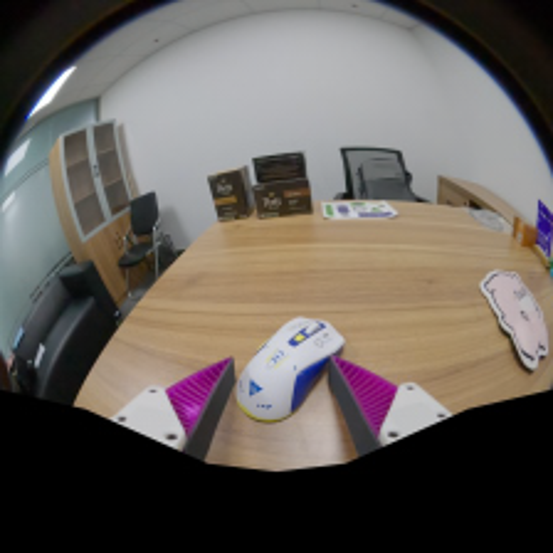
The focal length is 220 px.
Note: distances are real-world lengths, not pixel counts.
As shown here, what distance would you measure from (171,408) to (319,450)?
0.416 feet

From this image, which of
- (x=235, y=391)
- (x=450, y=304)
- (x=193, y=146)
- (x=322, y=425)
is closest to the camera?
(x=322, y=425)

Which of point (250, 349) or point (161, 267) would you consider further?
point (161, 267)

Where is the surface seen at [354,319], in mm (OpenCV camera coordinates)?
(92, 52, 243)

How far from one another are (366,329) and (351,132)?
165.3 cm

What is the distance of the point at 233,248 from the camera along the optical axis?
1.502 ft

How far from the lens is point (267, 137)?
1466mm

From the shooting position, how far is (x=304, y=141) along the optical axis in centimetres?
143.8

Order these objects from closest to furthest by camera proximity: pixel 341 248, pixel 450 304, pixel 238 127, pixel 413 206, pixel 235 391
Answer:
pixel 235 391 < pixel 450 304 < pixel 341 248 < pixel 413 206 < pixel 238 127

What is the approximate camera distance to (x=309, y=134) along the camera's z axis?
1.395 m

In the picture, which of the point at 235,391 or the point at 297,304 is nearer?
the point at 235,391

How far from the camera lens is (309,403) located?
6.66 inches

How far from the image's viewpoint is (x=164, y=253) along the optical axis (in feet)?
6.940

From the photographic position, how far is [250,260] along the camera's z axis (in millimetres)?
400

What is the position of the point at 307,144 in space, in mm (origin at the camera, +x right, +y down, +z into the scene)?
(236, -1022, 1446)

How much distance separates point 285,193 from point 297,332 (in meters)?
0.425

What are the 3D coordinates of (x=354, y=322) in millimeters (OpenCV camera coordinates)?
(91, 55, 240)

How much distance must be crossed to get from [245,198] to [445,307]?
1.806 feet

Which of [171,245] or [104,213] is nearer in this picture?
[104,213]

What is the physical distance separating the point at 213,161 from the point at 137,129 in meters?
1.097

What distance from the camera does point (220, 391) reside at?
0.115m

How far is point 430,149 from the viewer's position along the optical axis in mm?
1167

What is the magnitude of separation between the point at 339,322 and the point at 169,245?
2.222 m
